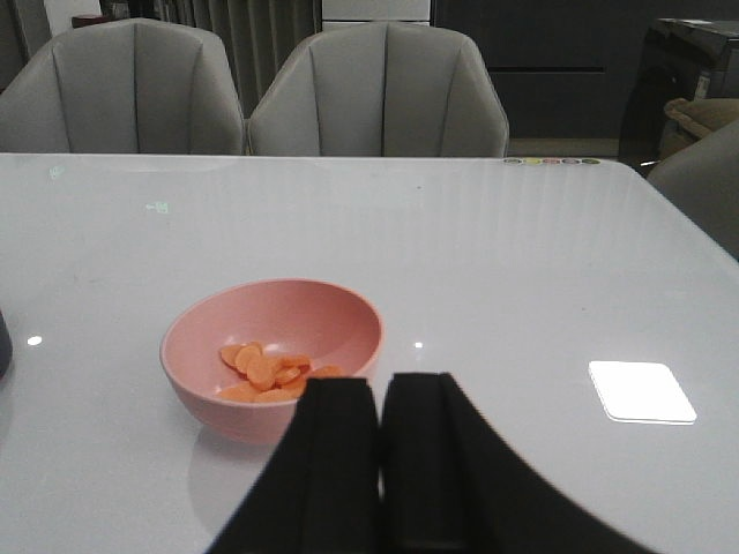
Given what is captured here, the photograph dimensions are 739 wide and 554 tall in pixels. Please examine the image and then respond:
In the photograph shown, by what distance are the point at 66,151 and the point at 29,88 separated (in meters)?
0.123

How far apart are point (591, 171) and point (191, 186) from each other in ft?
1.733

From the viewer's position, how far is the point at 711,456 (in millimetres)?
326

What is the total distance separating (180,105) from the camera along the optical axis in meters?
1.061

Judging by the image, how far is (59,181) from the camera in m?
0.765

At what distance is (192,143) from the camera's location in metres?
1.063

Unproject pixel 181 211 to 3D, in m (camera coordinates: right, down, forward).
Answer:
(-0.225, -0.063, 0.666)

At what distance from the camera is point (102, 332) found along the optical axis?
0.445 meters

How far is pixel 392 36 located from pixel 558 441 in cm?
88.2

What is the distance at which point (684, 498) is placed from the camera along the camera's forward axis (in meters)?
0.302

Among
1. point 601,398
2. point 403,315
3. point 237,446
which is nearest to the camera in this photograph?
point 237,446

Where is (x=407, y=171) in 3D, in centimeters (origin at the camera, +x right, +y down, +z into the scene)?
(4.6, -12.9, 77.7)

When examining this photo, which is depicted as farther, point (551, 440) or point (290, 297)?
point (290, 297)

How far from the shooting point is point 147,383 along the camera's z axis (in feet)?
1.281

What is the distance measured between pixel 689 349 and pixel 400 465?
1.292 feet

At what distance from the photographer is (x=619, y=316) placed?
45.4 cm

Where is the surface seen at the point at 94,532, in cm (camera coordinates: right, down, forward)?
(-14.2, 13.6, 28.9)

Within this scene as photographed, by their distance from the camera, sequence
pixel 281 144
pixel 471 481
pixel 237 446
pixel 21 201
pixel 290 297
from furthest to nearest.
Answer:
pixel 281 144 > pixel 21 201 > pixel 290 297 > pixel 237 446 > pixel 471 481

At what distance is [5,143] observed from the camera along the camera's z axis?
101.2cm

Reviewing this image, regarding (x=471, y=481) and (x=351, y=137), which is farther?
(x=351, y=137)

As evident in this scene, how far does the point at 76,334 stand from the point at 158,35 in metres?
0.811

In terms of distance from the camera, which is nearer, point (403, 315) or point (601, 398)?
point (601, 398)

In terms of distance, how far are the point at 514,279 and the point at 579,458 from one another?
0.206 meters
